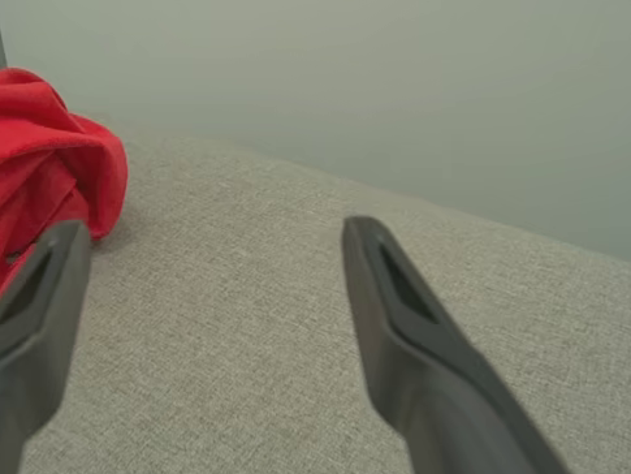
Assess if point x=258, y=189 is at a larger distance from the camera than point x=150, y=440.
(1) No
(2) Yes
2
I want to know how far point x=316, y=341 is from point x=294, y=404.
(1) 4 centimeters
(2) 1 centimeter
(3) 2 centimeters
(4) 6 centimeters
1
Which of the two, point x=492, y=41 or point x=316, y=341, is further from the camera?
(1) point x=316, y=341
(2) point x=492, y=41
2
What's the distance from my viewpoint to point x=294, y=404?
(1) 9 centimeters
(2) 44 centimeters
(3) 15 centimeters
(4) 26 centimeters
4
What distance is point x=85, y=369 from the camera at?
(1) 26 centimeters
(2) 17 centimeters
1
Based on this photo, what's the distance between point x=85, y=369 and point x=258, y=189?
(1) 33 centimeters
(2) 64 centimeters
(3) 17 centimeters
3
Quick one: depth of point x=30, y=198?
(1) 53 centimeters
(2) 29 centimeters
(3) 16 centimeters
2
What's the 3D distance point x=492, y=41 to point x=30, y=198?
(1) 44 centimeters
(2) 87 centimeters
1
